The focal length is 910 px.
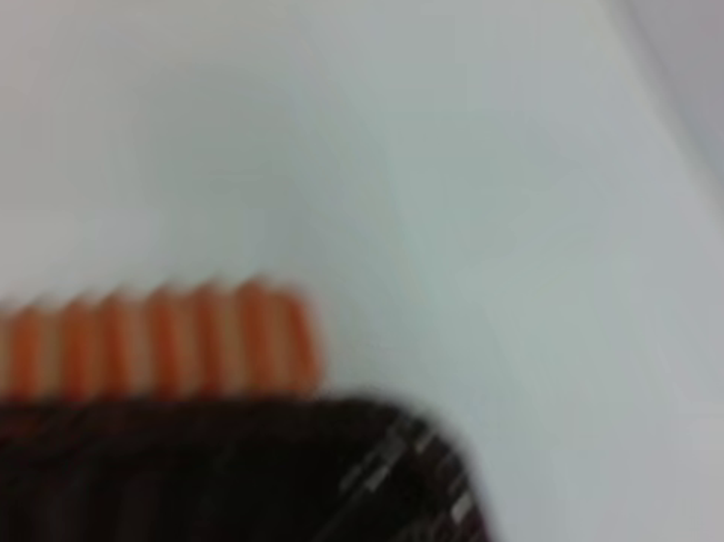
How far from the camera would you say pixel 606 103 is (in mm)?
534

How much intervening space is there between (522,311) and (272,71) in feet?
0.61

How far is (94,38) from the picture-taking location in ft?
1.59

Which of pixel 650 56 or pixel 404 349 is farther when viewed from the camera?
pixel 650 56

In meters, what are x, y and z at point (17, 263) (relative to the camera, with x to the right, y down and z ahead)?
(-0.155, -0.003, 0.422)

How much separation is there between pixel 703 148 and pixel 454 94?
0.15 meters

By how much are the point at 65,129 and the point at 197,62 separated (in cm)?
7.8

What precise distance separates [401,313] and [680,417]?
14.9 centimetres

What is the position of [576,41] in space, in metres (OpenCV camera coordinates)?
(0.130, -0.139, 0.553)

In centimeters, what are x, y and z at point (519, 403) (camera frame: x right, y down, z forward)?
(7.5, 6.4, 43.4)

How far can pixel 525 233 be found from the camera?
0.48 metres

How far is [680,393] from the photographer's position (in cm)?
45.6

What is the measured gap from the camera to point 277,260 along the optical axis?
44.5 cm

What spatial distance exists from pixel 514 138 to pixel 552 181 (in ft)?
0.11

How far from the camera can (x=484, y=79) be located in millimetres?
523

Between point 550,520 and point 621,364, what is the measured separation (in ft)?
0.30

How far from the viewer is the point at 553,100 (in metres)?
0.53

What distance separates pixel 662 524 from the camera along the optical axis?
16.57 inches

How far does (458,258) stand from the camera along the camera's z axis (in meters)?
0.47
